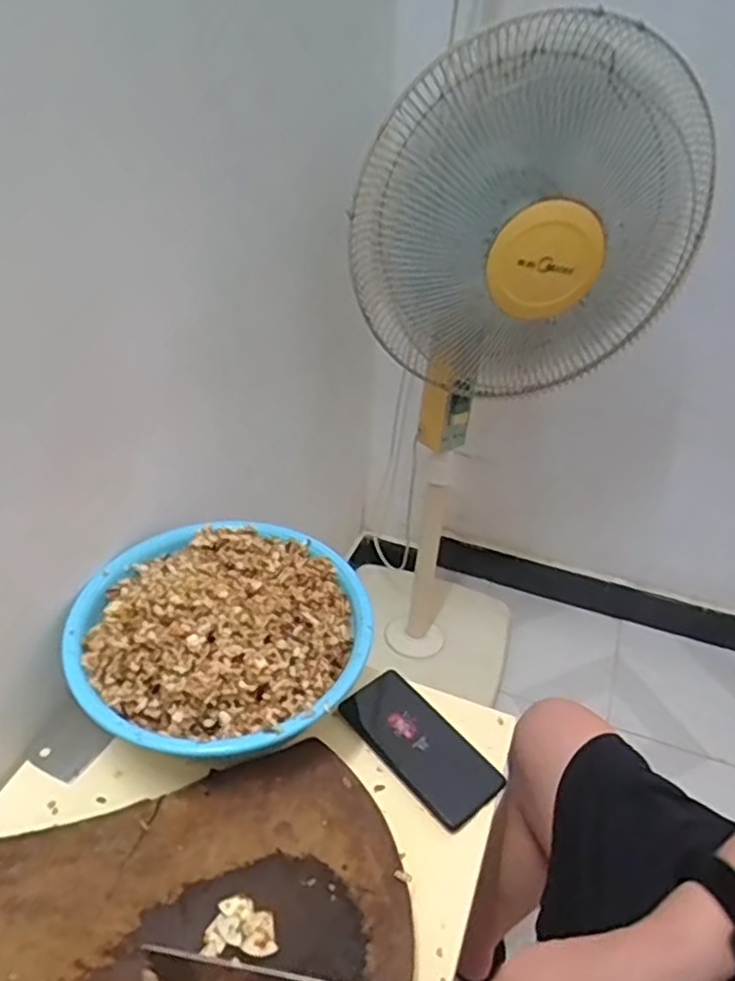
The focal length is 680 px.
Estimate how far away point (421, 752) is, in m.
0.632
